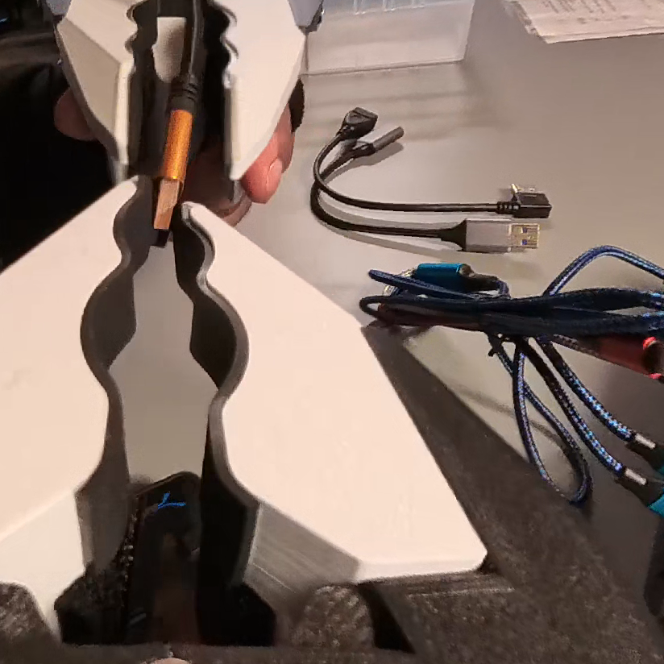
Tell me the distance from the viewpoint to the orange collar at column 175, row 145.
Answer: About 136 mm.
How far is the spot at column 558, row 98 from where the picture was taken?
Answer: About 509 mm.
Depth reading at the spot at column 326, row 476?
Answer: About 78 mm.
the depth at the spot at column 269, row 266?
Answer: About 109 mm.
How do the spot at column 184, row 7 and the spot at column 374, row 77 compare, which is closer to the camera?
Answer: The spot at column 184, row 7.
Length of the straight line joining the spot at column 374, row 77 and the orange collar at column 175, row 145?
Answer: About 472 mm.
